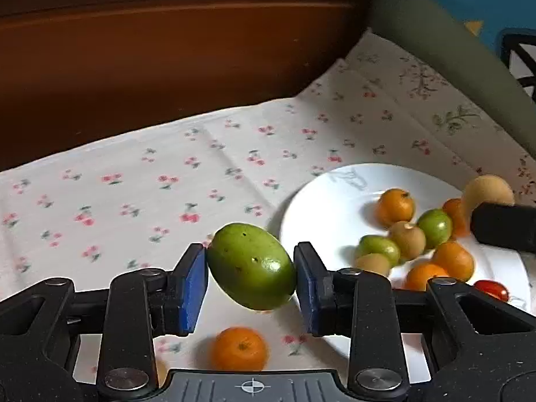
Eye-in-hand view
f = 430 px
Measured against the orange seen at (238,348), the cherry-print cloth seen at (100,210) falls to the left in the image.
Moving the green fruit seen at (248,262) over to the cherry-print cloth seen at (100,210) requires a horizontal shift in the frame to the left.
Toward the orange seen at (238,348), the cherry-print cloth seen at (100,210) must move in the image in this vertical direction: down.
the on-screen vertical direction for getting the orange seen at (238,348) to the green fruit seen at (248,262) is up
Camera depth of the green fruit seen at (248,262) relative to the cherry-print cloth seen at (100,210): closer.
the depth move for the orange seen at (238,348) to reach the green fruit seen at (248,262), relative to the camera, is closer
